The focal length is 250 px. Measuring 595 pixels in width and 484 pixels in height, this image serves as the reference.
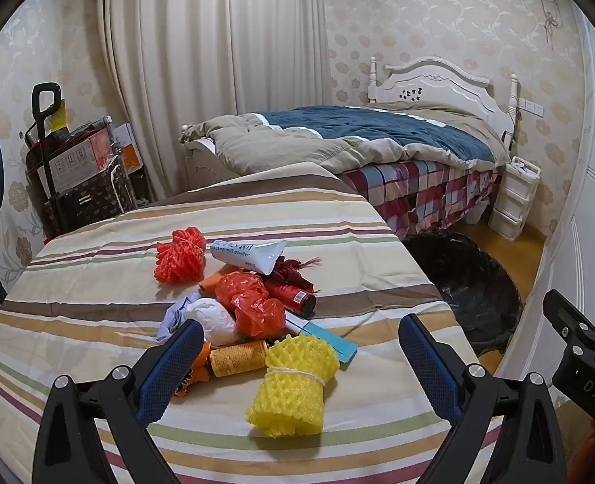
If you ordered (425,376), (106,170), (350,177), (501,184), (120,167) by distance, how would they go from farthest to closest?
1. (501,184)
2. (120,167)
3. (106,170)
4. (350,177)
5. (425,376)

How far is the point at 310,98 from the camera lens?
2.21 meters

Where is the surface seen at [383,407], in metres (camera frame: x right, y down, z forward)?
(0.066, 0.126, 0.150)

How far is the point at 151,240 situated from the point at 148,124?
1.70m

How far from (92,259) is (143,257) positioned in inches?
5.08

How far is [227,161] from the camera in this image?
70.5 centimetres

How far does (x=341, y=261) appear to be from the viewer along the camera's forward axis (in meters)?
0.29

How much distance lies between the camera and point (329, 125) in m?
0.98

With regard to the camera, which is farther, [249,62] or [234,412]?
[249,62]

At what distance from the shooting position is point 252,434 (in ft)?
0.45

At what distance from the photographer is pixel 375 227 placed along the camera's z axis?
357 mm

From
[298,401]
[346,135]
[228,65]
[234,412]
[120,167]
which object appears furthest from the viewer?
[228,65]

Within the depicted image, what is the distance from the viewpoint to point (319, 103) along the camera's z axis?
2285mm

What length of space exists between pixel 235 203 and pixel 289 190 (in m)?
0.10

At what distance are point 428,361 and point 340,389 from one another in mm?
118

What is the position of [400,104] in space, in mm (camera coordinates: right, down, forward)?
(924, -1256, 1853)

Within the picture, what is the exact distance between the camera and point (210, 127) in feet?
3.45

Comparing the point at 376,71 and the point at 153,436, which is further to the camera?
the point at 376,71

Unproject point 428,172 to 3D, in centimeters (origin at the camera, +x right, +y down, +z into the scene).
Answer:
(46.9, -25.2, 77.7)

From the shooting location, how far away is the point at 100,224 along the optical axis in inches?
16.45

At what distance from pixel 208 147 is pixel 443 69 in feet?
6.86

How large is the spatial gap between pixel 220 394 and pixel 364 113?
1.77 meters

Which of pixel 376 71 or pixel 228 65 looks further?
pixel 376 71
